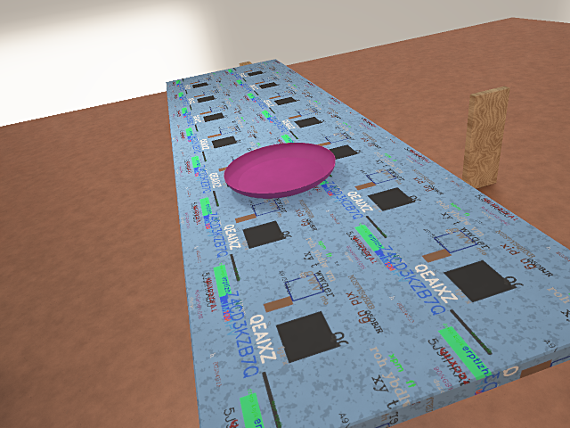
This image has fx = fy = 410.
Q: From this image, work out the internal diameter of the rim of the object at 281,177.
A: 23.4 cm
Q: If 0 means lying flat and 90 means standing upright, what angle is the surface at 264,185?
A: 0°
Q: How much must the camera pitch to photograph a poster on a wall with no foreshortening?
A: 32°
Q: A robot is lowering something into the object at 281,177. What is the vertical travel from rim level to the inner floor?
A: 2.6 cm
